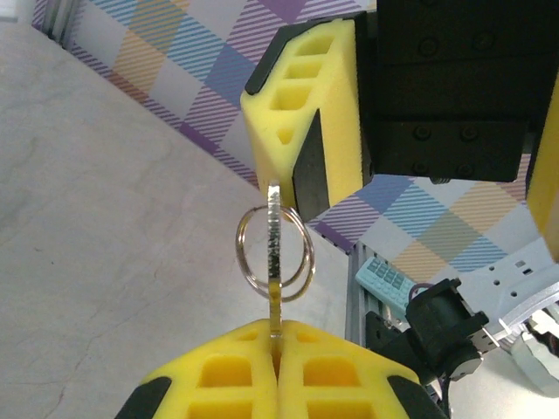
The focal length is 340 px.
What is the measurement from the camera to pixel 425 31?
0.11 meters

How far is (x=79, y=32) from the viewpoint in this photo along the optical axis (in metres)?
0.67

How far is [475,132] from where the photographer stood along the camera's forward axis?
0.12 metres

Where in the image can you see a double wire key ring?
(307,254)

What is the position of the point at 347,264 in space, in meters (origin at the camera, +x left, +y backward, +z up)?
(-0.131, -0.619, -0.098)

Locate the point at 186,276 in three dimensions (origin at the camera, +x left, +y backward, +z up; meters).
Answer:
(0.097, -0.378, -0.072)

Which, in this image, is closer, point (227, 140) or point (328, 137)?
point (328, 137)

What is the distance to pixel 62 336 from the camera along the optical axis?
26.0cm

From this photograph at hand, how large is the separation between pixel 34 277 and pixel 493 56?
0.34m

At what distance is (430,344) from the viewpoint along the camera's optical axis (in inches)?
14.76

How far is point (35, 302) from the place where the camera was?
0.27 m

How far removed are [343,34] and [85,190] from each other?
0.37 meters

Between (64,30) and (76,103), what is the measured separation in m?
0.27

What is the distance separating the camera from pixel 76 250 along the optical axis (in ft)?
1.06

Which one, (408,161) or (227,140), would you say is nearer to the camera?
(408,161)

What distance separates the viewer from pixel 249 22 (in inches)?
23.75

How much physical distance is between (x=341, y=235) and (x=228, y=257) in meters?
0.35

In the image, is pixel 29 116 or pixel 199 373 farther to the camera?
pixel 29 116
